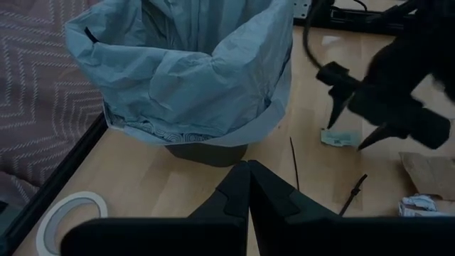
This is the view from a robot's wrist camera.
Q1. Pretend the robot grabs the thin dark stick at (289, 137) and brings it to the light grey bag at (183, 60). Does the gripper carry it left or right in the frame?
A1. left

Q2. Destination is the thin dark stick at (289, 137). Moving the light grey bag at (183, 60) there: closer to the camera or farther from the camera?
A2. farther

